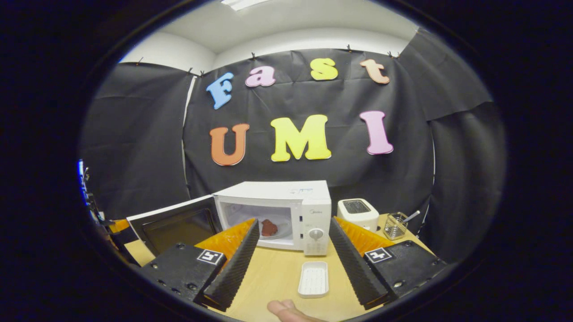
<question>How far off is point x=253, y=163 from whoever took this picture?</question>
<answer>Approx. 909 millimetres</answer>
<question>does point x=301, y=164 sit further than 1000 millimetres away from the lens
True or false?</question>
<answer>False</answer>
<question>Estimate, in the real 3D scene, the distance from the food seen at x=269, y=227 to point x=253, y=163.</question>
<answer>Approx. 488 millimetres</answer>
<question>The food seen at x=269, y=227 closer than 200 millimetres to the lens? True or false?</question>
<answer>False</answer>
